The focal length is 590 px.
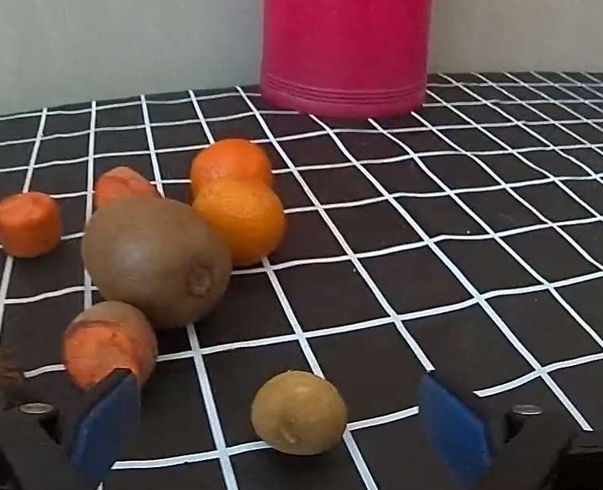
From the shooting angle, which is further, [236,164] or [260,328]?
[236,164]

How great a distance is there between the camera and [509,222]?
297 millimetres

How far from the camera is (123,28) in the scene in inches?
17.72

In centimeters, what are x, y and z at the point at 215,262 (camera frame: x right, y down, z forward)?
(-3.0, 0.6, 20.4)

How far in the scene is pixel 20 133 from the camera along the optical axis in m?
0.384

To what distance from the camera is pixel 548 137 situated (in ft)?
1.336

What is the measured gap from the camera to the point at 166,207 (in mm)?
207

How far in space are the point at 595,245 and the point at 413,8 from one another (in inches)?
8.69

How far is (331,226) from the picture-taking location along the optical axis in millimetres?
287

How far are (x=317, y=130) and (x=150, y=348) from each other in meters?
0.247

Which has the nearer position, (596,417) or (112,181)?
(596,417)

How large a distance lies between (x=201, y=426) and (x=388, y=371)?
6.8 cm

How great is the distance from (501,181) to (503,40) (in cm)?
29.6

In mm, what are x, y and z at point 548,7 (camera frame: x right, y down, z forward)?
(265, -251, 556)

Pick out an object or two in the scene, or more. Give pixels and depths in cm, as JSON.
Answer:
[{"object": "stubby orange carrot-like chunk", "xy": [110, 344], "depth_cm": 17.3}, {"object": "small round yellow-green fruit", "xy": [298, 413], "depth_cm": 15.6}, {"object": "big fuzzy brown kiwi", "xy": [158, 261], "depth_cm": 19.3}]

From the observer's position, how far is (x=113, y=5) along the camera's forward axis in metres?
0.438

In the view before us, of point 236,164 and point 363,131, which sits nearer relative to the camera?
point 236,164

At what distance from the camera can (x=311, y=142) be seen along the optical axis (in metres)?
0.376
